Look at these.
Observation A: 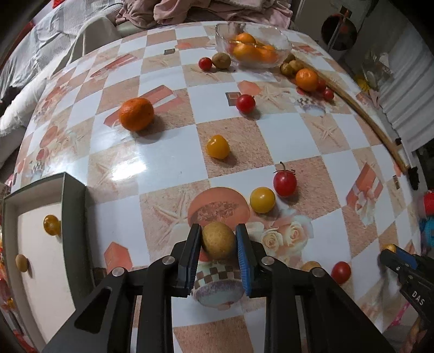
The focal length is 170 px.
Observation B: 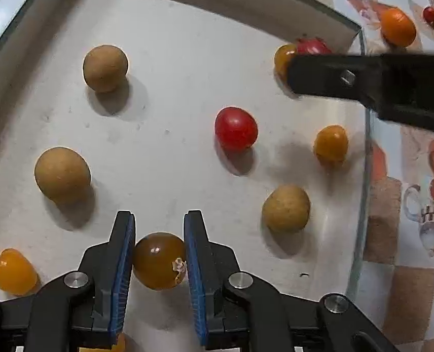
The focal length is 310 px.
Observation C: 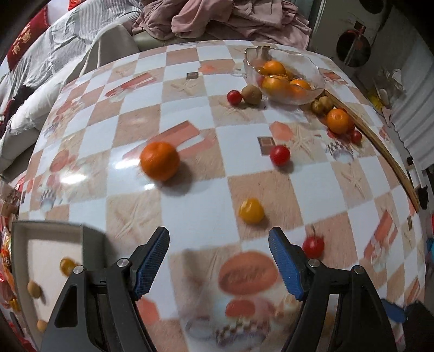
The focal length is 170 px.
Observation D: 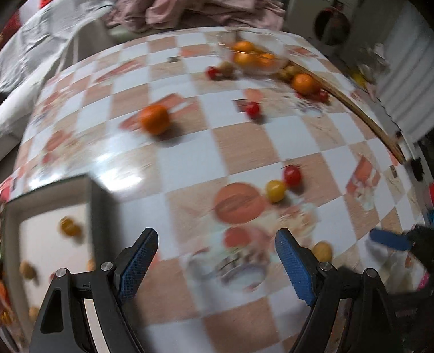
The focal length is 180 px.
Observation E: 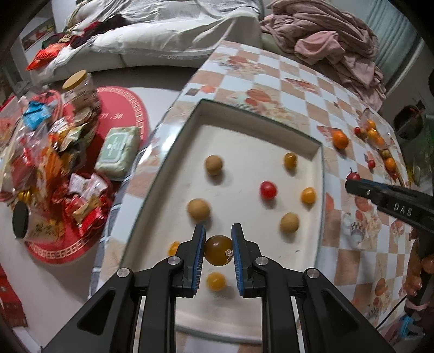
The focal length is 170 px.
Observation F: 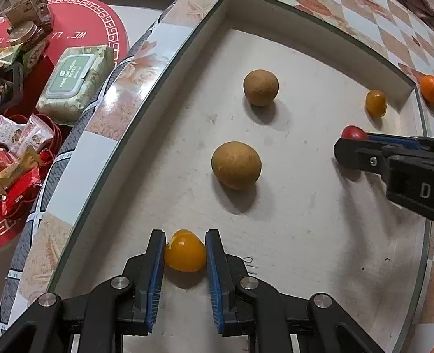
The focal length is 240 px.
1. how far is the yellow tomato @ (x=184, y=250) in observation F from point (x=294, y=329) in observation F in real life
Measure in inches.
Roughly 2.4 inches
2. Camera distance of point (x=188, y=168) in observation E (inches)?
Roughly 8.7 inches
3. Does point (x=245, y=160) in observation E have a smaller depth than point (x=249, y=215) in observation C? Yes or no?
No
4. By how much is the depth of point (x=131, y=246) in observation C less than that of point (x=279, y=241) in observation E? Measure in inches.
2.4 inches
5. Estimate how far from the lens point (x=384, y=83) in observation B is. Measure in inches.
Roughly 2.8 inches
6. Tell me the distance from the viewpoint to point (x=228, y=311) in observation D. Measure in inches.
Roughly 5.0 inches
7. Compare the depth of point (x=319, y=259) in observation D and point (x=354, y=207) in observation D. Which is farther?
Point (x=354, y=207) in observation D
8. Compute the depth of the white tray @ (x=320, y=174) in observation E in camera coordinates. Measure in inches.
Roughly 8.6 inches
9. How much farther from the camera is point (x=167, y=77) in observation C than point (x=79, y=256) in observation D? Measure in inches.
4.0 inches
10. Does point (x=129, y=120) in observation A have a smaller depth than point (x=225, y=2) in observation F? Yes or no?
Yes
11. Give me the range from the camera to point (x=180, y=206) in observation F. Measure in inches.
Roughly 5.3 inches
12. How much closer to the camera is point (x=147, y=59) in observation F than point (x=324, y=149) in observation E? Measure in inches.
3.9 inches
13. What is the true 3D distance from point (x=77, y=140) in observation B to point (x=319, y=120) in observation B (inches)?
Roughly 5.9 inches
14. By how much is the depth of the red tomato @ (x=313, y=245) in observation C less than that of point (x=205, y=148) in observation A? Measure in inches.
1.5 inches
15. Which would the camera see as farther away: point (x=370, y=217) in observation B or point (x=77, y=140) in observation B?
Point (x=370, y=217) in observation B
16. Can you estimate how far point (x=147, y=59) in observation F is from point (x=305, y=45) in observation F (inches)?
Roughly 5.9 inches
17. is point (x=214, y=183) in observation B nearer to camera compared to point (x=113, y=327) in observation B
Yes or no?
No
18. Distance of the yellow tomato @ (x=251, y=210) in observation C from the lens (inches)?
Roughly 5.3 inches
